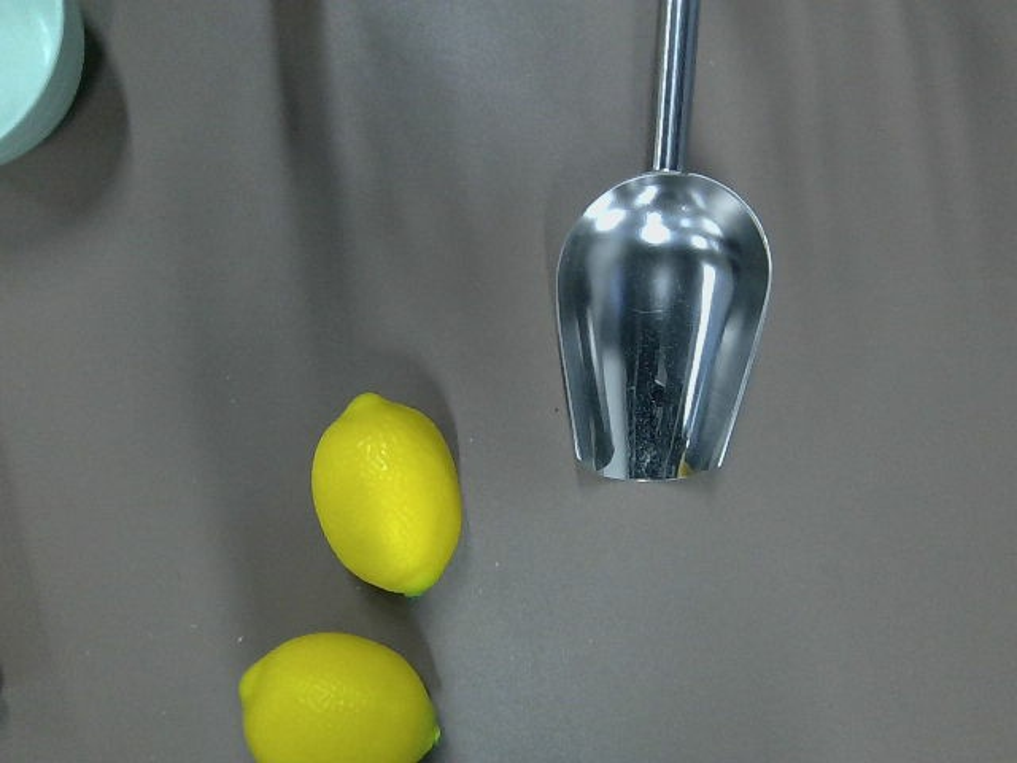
As the camera sees it, on which side, right or left, is the lemon at (383, 472) free to be touched without a sideways swipe also catching the metal scoop at (665, 258)?
left
If the image were flipped so that left becomes right, which side of the metal scoop at (665, 258) would the lemon at (383, 472) be on, right or left?
right
